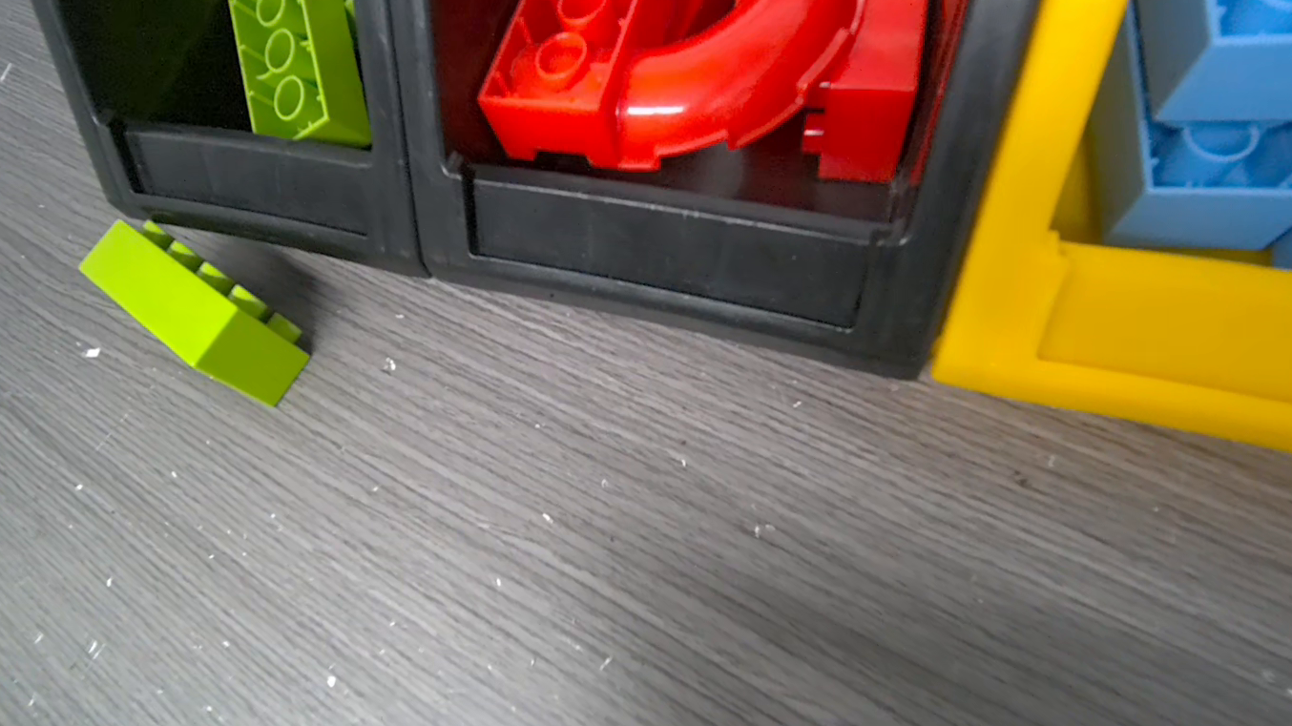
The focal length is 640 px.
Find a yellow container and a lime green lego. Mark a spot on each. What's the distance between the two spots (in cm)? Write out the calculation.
Yellow container: pixel (1178, 310), depth ≈ 10.9 cm
Lime green lego: pixel (212, 322), depth ≈ 17.6 cm
Difference across the image ≈ 20.5 cm
Depth difference = 17.6 − 10.9 = 6.7 cm
Straight-line distance = √(difference across the image² + depth difference²) = √(20.5² + 6.7²) = 21.6 cm
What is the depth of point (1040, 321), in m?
0.116
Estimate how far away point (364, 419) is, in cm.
19.2
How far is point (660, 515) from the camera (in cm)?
16.2
